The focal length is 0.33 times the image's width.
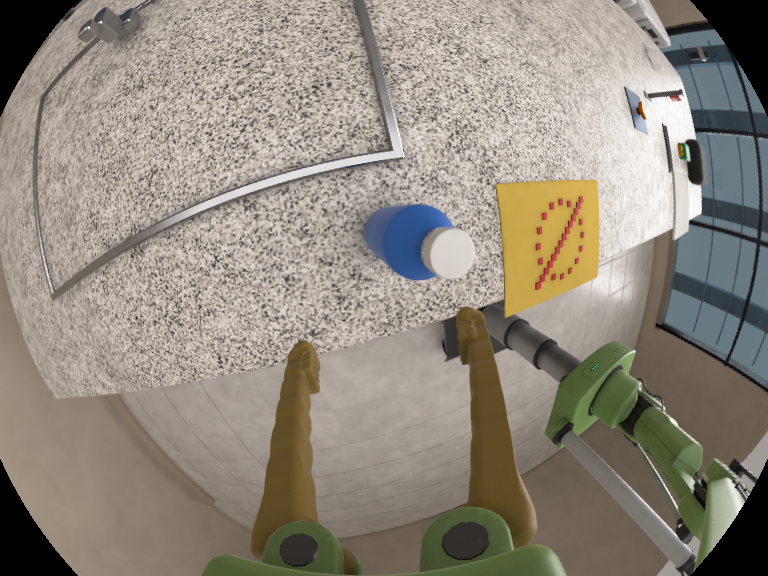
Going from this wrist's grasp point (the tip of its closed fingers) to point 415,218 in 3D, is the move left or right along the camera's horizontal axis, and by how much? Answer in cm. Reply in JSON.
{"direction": "right", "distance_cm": 2.9}

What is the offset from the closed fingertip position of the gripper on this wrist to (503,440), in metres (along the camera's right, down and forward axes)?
(0.032, 0.006, -0.114)

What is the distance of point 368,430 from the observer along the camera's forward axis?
5.656 ft

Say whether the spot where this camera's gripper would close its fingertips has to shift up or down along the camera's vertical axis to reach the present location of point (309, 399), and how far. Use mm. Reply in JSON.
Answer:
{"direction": "down", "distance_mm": 21}

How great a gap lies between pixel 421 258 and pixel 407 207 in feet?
0.204

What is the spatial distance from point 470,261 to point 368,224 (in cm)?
19.5

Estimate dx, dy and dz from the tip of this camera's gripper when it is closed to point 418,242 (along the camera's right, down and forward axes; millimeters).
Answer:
(30, -77, 55)

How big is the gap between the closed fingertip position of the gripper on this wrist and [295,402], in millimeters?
82

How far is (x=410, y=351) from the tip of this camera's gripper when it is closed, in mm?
1466

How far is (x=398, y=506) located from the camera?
228.0 cm

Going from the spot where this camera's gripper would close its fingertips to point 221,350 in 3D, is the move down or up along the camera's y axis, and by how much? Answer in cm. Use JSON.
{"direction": "down", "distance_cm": 8.0}

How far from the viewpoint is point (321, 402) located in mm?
1558

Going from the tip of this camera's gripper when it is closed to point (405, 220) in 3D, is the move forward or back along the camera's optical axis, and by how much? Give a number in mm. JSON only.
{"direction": "forward", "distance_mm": 70}

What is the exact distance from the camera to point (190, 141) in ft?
0.923

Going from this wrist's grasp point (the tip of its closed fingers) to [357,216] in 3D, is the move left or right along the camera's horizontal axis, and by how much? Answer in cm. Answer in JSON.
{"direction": "left", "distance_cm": 4.3}

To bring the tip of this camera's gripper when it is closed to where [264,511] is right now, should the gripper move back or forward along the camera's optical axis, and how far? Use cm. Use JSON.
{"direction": "back", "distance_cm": 12.7}

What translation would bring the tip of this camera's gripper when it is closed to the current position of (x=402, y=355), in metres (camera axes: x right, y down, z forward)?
(0.117, 0.394, 1.404)

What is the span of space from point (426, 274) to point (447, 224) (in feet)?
0.181

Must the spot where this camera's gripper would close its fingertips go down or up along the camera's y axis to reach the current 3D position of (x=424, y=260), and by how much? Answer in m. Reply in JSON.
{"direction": "up", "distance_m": 0.059}

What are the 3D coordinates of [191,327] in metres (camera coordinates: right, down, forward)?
(-0.356, 0.073, 0.370)
